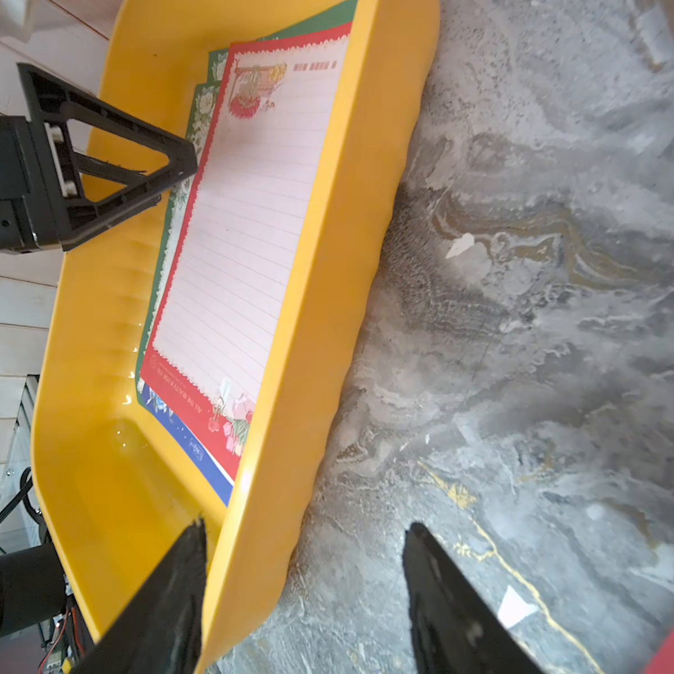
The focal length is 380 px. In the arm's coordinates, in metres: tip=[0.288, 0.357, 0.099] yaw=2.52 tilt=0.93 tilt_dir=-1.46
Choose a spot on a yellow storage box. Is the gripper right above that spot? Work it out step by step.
Yellow storage box: pixel (123, 490)
Where the gripper would land: (441, 492)
Gap right in the image ≈ -0.232 m
Gap up in the image ≈ -0.028 m
Image right, in the arm's axes = (cos(yaw), sin(yaw)) = (cos(2.52), sin(2.52)) = (-0.813, 0.582)
Image up, in the arm's axes = (-sin(yaw), cos(yaw)) = (-0.582, -0.813)
Move = gap right × image right + gap up × image up = -0.232 × (-0.813, 0.582) + (-0.028) × (-0.582, -0.813) = (0.205, -0.112) m
New position = tip + move = (0.288, 0.357) + (0.205, -0.112) = (0.493, 0.245) m
Length of the move = √(0.205² + (-0.112)²) = 0.234 m
Lined up (within 0.02 m)? 0.234 ≥ 0.02, so no
